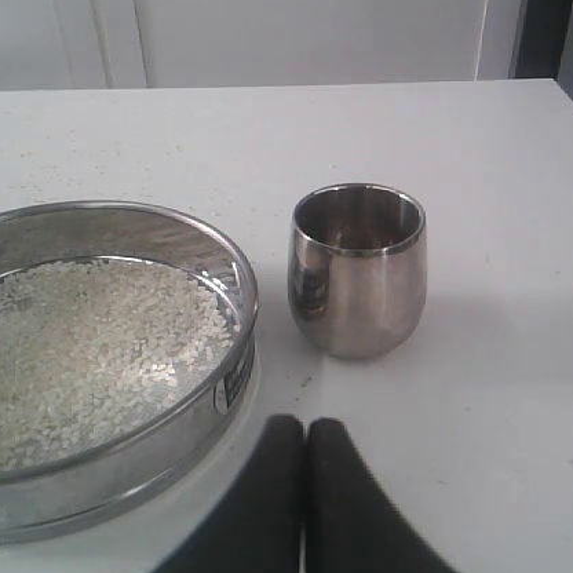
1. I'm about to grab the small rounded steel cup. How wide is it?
I'd estimate 0.071 m.
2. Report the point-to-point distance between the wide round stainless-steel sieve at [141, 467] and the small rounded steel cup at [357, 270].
Somewhere around 0.130 m.
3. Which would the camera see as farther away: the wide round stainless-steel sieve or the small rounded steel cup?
The small rounded steel cup is the farther one.
